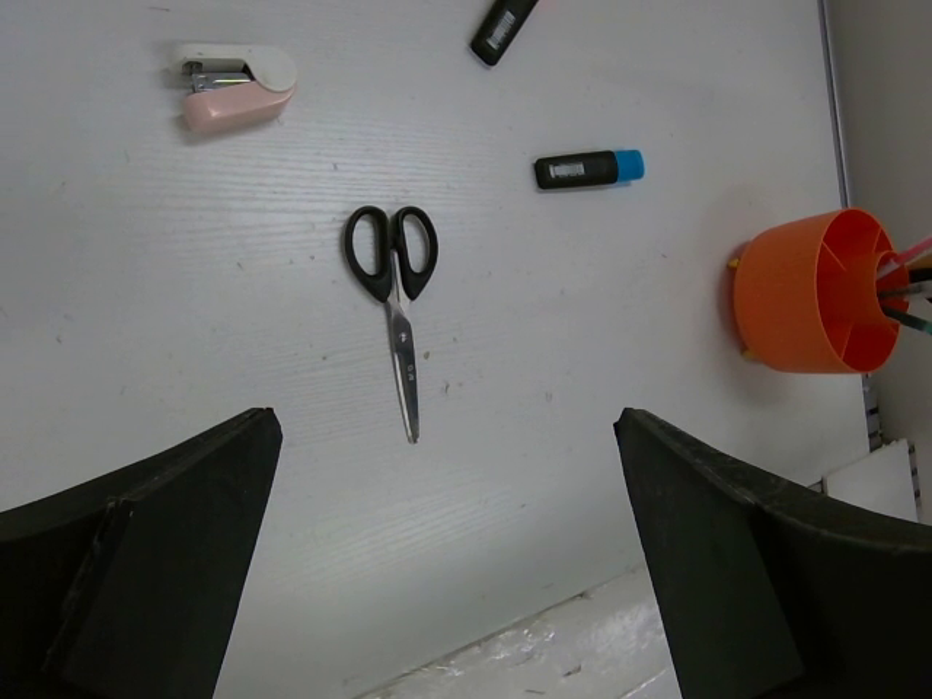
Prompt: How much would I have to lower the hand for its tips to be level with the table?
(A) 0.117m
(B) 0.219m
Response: (B) 0.219m

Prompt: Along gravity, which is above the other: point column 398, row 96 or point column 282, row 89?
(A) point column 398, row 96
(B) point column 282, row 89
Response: (B) point column 282, row 89

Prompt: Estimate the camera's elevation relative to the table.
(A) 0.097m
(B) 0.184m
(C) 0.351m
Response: (C) 0.351m

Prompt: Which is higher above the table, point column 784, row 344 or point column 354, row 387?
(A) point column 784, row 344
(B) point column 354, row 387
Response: (A) point column 784, row 344

